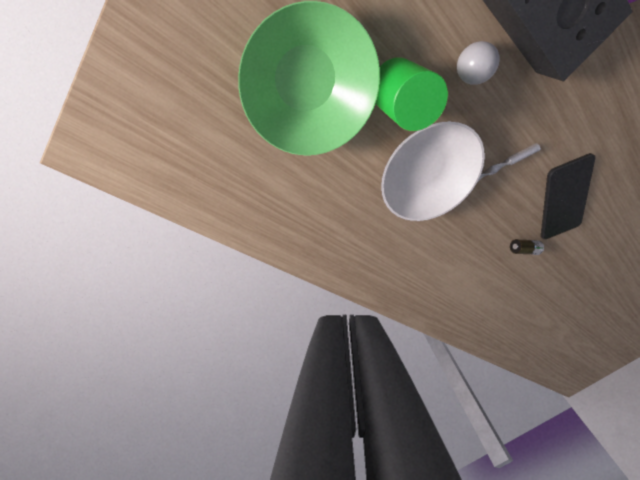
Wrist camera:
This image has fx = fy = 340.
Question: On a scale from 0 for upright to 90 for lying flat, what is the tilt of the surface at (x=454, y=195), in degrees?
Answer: 38

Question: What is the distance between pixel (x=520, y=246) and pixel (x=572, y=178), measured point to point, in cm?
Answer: 13.0

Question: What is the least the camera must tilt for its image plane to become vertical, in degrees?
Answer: 51

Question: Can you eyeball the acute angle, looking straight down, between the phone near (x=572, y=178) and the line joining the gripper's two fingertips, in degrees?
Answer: 69

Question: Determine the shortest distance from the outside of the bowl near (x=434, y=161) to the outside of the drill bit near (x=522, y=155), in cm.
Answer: 2.5

